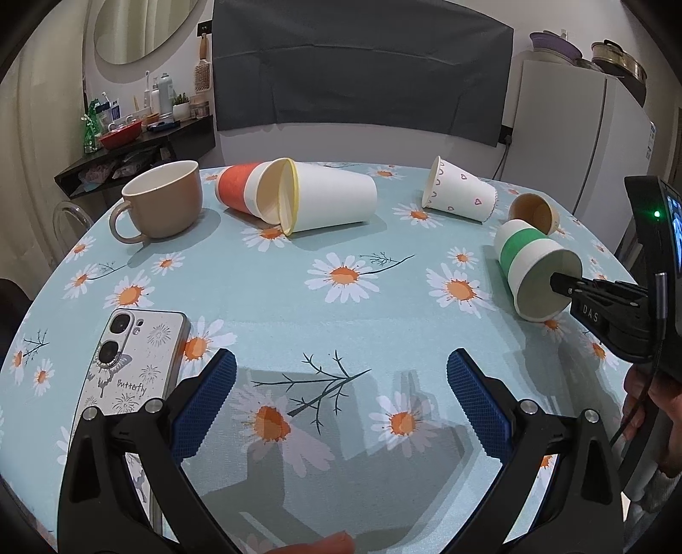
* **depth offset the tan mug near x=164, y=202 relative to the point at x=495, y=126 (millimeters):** -621
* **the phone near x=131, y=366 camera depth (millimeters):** 124
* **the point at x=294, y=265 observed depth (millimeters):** 227
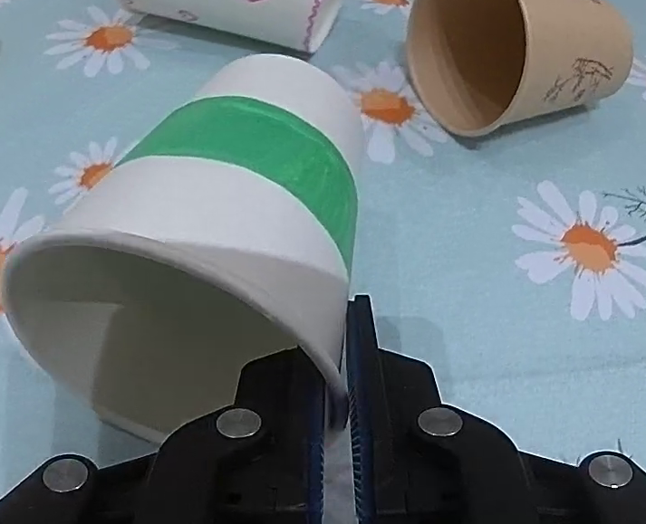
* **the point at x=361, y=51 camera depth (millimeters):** 241
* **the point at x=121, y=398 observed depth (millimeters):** 130
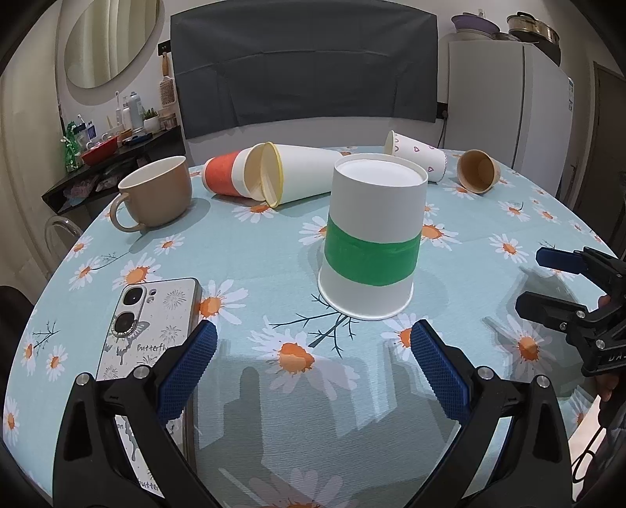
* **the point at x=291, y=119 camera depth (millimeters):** 867
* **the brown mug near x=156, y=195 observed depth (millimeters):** 226
